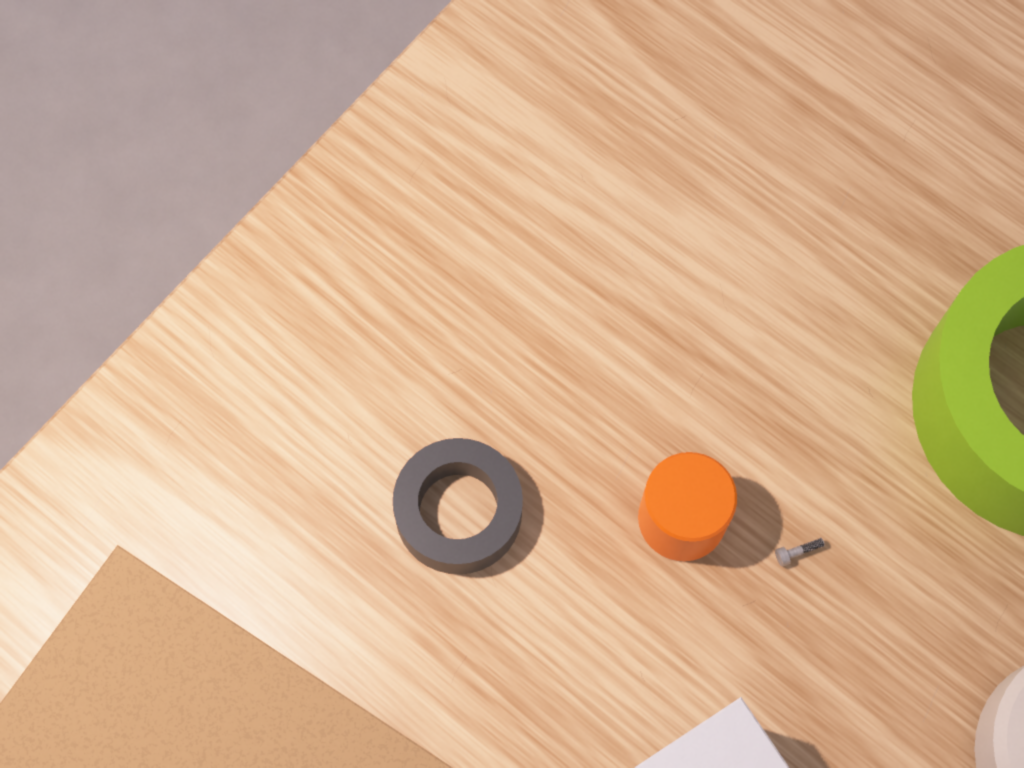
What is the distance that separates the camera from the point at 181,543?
0.705m

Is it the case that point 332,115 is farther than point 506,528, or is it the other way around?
point 332,115

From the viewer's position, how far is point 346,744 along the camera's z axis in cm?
65.2

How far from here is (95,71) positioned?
1.709 metres

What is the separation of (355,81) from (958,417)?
1.128 m

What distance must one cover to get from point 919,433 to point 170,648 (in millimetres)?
317

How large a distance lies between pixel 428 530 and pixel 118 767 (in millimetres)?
149

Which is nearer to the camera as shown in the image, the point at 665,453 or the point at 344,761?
the point at 344,761

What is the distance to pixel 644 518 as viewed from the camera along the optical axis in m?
0.688

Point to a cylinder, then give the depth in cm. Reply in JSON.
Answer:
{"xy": [687, 506], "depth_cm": 67.4}

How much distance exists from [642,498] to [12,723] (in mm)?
258

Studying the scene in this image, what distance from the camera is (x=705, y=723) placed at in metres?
0.631

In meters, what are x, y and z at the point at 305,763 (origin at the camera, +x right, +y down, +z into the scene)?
(-0.078, 0.143, 0.650)

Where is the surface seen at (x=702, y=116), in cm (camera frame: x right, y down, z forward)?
(8.5, -11.9, 77.0)

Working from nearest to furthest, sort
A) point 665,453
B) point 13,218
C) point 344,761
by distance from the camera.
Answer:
point 344,761, point 665,453, point 13,218

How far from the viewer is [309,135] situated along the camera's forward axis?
66.45 inches

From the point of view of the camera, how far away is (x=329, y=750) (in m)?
0.651

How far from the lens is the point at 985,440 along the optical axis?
67.2 centimetres
